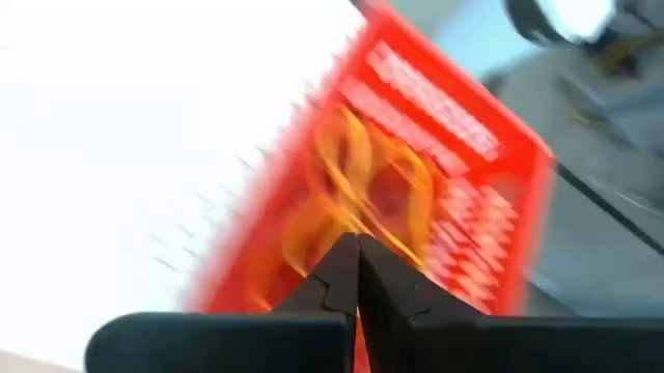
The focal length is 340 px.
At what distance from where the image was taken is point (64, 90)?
0.816 ft

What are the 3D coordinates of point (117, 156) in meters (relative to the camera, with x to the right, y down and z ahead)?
(-0.163, -0.025, 0.256)

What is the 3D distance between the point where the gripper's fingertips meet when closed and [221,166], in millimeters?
209

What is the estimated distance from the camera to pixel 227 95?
299mm

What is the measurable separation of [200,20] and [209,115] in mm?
89

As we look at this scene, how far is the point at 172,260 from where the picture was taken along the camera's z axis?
10.29 inches

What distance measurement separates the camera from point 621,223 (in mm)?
2138

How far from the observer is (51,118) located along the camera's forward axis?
0.796 ft

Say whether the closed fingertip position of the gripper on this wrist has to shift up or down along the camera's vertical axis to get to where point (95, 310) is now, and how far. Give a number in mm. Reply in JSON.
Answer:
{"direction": "down", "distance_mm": 68}

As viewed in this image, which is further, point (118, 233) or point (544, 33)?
point (544, 33)

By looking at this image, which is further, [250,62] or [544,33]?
[544,33]

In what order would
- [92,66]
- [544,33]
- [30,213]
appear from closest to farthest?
1. [30,213]
2. [92,66]
3. [544,33]

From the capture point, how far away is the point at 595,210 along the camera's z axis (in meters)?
2.052

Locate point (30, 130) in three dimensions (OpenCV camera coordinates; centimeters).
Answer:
(-21.3, -4.2, 23.7)

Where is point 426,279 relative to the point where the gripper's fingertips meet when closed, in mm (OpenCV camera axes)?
(11, 1, -36)

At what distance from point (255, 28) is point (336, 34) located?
0.288 ft

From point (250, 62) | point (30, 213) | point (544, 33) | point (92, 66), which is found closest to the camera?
point (30, 213)

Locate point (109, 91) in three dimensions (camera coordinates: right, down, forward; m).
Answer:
(-0.172, -0.076, 0.261)

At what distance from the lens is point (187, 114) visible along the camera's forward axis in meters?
0.282

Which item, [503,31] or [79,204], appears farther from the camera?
[503,31]

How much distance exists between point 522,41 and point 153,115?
1.217 meters

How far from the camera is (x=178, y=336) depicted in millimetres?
34

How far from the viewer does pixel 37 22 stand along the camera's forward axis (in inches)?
9.75

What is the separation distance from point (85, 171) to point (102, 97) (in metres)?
0.059

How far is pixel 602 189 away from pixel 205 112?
2540 millimetres

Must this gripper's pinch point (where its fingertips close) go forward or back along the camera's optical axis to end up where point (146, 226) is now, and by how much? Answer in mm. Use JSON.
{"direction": "forward", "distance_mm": 148}
